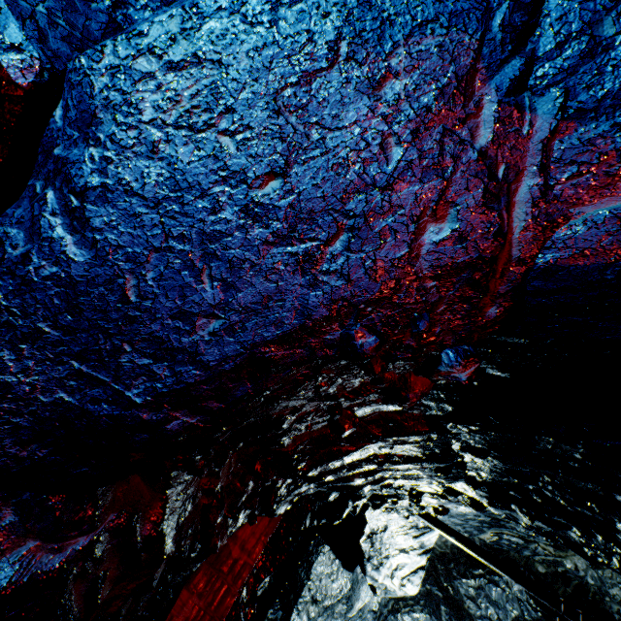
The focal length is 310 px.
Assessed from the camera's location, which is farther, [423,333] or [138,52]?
[423,333]

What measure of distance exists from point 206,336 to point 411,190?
117 cm

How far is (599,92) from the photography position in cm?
125

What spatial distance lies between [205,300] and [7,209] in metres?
1.08

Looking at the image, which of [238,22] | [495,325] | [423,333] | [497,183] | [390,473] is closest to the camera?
[238,22]

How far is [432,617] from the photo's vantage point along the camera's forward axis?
422 inches

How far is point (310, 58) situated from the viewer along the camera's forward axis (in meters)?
1.21

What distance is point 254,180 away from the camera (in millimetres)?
1349

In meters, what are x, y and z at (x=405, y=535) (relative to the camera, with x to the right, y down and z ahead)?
(2.29, 5.43, 7.51)

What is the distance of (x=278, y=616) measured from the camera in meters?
9.27

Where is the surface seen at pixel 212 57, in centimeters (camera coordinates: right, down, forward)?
(-39, -99, 122)

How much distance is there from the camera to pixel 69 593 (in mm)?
1991

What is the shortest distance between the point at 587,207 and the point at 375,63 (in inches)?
44.4

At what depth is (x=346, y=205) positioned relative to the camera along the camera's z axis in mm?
1368

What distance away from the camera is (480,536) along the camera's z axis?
9688 millimetres

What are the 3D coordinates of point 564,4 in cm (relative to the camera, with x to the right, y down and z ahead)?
(99, -119, 121)

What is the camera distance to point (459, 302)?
5.13 ft

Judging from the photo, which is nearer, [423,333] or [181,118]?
[181,118]

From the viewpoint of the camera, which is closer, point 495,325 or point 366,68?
point 366,68

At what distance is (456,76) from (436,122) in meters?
0.17

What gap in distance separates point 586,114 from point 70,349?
2.58 meters

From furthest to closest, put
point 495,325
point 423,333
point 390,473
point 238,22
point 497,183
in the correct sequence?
point 390,473 → point 495,325 → point 423,333 → point 497,183 → point 238,22

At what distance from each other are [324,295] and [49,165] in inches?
55.2
